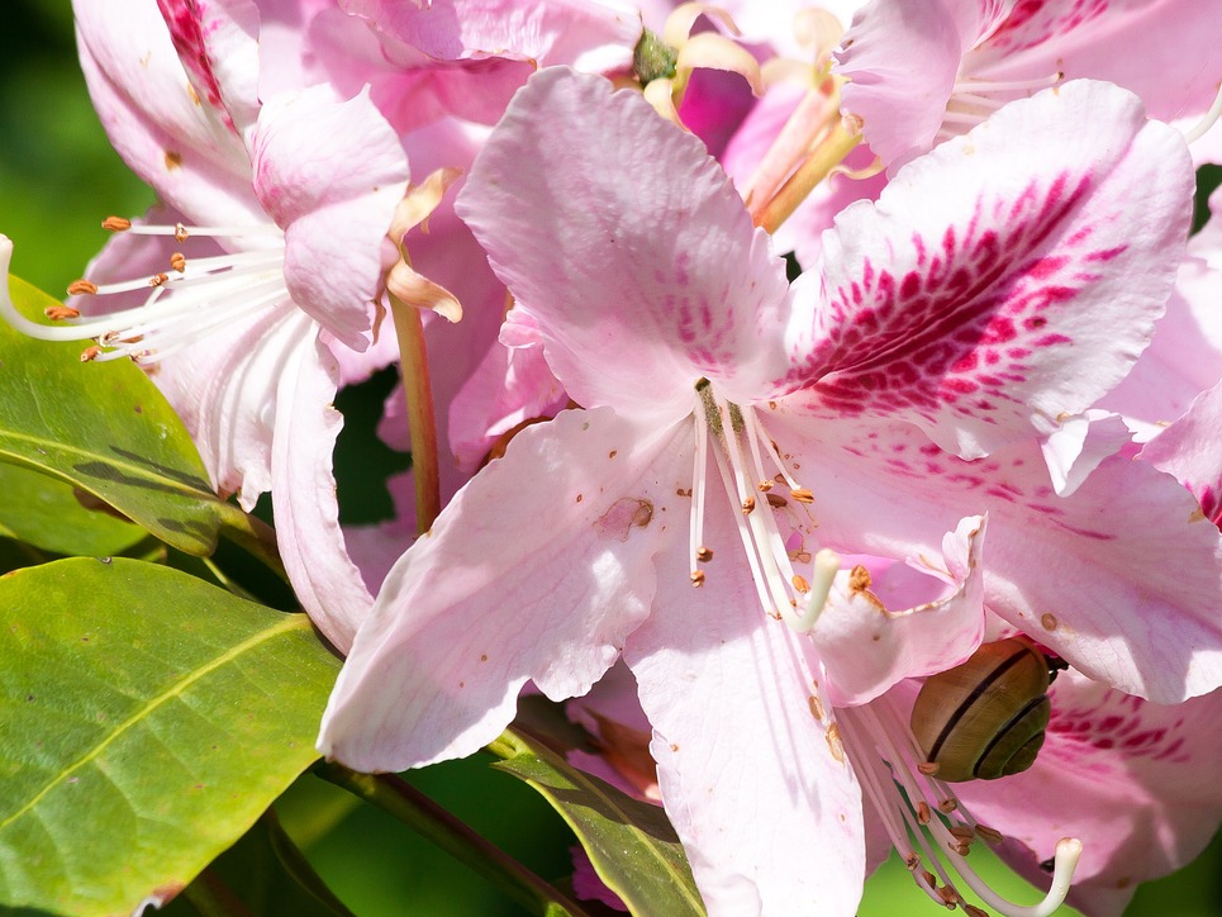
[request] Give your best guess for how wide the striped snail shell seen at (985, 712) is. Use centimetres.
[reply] 1.5
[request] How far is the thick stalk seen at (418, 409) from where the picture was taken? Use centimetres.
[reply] 23.0
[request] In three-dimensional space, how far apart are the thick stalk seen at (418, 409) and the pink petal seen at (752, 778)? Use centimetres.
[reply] 4.6
